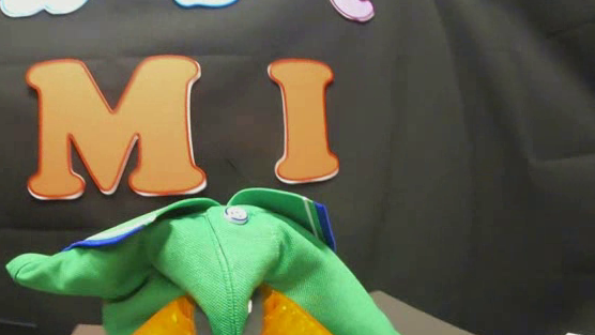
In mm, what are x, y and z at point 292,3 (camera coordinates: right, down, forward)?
(4, -481, 816)

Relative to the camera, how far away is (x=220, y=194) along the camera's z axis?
71.2 cm

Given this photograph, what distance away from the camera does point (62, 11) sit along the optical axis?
60.9 cm

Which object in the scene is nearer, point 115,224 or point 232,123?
point 115,224

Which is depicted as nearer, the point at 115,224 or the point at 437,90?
the point at 115,224

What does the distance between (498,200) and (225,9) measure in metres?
0.98

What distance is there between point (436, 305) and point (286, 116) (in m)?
0.76

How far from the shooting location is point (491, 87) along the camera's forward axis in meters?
0.95

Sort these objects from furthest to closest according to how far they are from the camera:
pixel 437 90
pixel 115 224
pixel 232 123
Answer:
1. pixel 437 90
2. pixel 232 123
3. pixel 115 224

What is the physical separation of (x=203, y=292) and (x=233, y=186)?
2.009ft

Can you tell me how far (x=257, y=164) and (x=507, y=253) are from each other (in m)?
0.82

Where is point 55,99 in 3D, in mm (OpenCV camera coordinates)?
(-495, -160, 586)

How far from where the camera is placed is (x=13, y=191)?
543mm

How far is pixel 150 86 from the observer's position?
2.188ft

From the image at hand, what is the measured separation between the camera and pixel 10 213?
53.9cm

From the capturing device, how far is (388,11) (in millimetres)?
936

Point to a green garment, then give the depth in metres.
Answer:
(219, 261), 0.129 metres

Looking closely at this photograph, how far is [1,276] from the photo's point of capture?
1.713ft
